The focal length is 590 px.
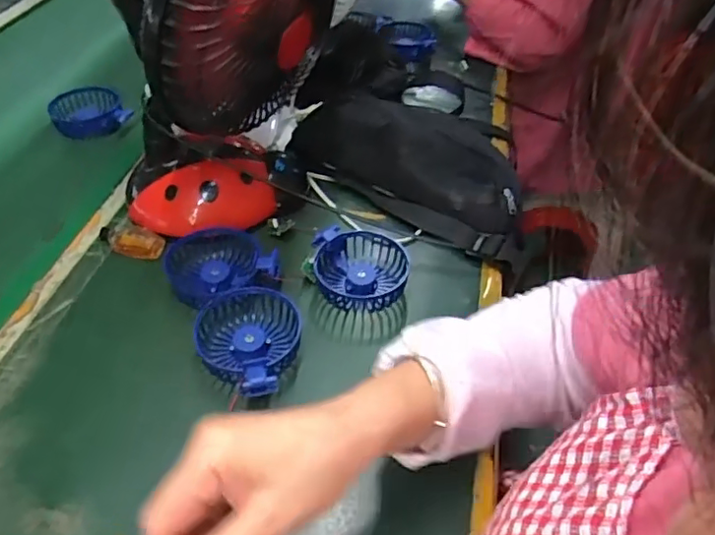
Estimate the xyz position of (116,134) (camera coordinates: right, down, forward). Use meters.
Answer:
(-0.309, -0.171, 0.757)

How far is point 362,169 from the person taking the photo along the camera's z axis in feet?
2.158

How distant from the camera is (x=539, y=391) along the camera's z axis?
1.273 feet

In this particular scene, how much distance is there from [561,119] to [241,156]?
45.7cm

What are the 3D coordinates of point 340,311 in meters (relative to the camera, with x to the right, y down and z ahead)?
(-0.016, 0.040, 0.543)

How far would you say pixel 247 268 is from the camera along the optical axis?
0.568 metres

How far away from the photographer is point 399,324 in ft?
1.753

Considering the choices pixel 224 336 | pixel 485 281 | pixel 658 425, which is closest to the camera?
pixel 658 425

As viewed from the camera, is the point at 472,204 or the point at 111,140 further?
the point at 111,140

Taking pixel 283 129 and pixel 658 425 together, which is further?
pixel 283 129

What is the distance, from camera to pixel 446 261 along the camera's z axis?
1.931ft

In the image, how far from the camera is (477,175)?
61.0 cm

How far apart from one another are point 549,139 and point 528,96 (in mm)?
78

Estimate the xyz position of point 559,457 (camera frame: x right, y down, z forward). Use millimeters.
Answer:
(111, 104, 323)

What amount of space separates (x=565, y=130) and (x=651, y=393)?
1.997ft

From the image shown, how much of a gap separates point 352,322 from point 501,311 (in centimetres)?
16.1

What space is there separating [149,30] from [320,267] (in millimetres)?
249

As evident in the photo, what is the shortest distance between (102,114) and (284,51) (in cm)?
37.0

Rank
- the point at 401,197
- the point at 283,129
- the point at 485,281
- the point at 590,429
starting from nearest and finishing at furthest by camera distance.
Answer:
the point at 590,429, the point at 485,281, the point at 401,197, the point at 283,129

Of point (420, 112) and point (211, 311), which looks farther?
point (420, 112)

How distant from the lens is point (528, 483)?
331mm

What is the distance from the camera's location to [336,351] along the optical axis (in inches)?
20.48

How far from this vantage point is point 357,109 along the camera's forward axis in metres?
0.689
